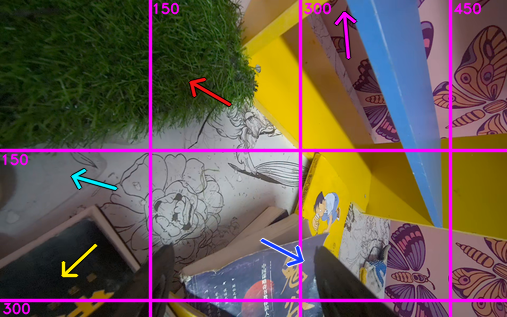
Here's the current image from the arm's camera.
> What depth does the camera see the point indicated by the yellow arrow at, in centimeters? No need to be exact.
Roughly 9 cm.
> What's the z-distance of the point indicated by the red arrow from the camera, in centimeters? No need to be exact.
Roughly 14 cm.
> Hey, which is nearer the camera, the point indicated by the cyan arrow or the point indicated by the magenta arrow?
The point indicated by the cyan arrow.
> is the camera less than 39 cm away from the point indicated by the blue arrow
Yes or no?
Yes.
